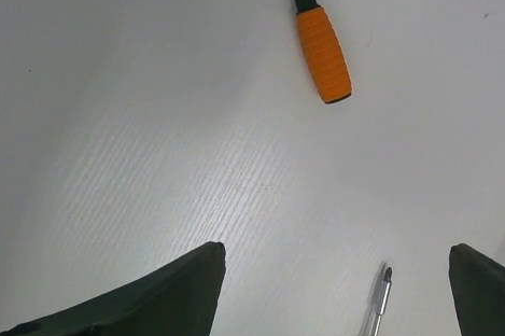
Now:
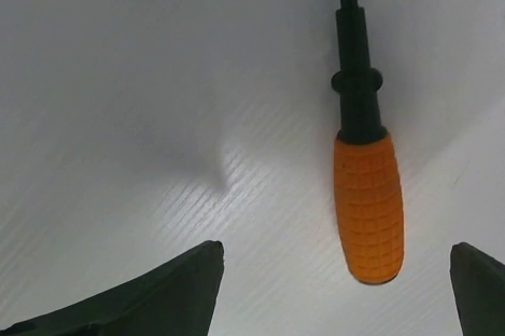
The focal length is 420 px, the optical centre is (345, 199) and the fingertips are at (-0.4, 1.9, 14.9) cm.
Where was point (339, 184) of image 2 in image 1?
[301, 36]
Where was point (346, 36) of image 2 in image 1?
out of view
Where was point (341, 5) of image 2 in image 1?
out of view
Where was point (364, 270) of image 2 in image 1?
[330, 90]
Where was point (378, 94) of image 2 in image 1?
out of view
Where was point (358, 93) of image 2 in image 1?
out of view
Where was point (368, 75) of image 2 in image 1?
out of view
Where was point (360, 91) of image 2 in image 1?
out of view
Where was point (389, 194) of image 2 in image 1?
[329, 36]
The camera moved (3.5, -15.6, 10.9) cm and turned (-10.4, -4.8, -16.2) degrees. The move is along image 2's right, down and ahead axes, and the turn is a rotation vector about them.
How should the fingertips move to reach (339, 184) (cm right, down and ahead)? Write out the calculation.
Match in image 1: (301, 36)
Lens distortion: small
With the camera's turn undone = (301, 36) rotated by (10.4, 4.8, 16.2) degrees = (396, -60)
Disparity in y = -60 - 184 = -244 px
Pixels from centre = -60 - 199 = -259 px
Depth = (focal length × move down - pixels from centre × move ahead) / disparity = (420 × (-15.6) - (-259) × 10.9) / (-244) = (-6552 - (-2823.1)) / (-244) = -3728.9 / (-244) = 15.3 cm
Right of the camera = (x - centre x) × depth / focal length = (339 - 345) × 15.3 / 420 = -0.2 cm
Down from the camera = (y - centre y) × depth / focal length = (184 - 199) × 15.3 / 420 = -0.5 cm
From the fingertips = (right, down, depth) - fingertips = (-0.2, -0.5, 15.3) - (-0.4, 1.9, 14.9) = (0.2, -2.4, 0.4) cm
Between the fingers? no
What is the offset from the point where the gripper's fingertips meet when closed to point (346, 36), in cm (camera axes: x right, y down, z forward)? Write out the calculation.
Match in image 1: out of view, so can't triangulate
Depth by eye ≈ 13.2 cm
Right of the camera = (x - centre x) × depth / focal length = (346 - 345) × 13.2 / 420 = 0.0 cm
Down from the camera = (y - centre y) × depth / focal length = (36 - 199) × 13.2 / 420 = -5.1 cm
From the fingertips = (right, down, depth) - fingertips = (0.0, -5.1, 13.2) - (-0.4, 1.9, 14.9) = (0.4, -7.0, -1.7) cm
Between the fingers? no
